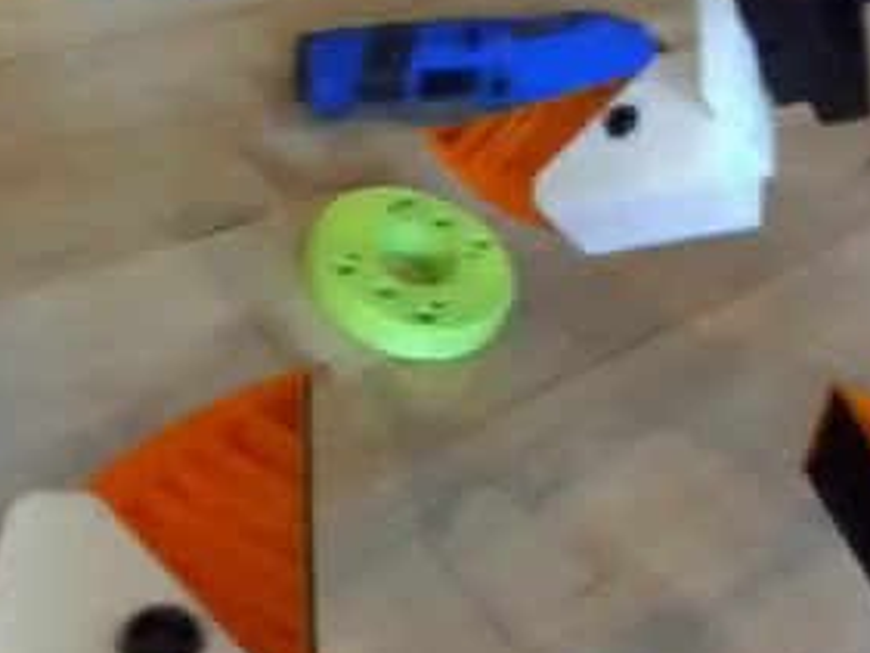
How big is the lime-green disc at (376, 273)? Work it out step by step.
Real size ~ 9.0 cm
Edge pixels: (304, 273), (512, 273)
Apparent size = 512 - 304 = 208 px
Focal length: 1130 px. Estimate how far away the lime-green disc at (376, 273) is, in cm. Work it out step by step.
Distance from the camera = focal length * real size / apparent size = 1130 * 9.0 / 208 = 48.9 cm
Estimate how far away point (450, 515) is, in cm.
42.0
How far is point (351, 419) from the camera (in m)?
0.438
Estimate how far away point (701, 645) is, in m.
0.408
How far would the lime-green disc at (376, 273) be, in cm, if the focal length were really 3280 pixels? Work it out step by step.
Distance from the camera = focal length * real size / apparent size = 3280 * 9.0 / 208 = 141.9 cm
